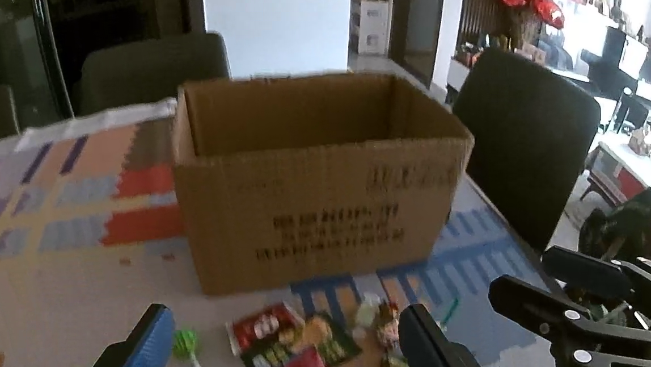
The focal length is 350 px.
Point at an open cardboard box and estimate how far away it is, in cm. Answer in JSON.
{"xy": [319, 177], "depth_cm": 23.9}
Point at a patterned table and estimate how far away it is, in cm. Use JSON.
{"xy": [7, 240], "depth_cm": 36.8}
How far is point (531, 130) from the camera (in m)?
0.608
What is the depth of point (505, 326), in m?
0.279
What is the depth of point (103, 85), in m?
0.702
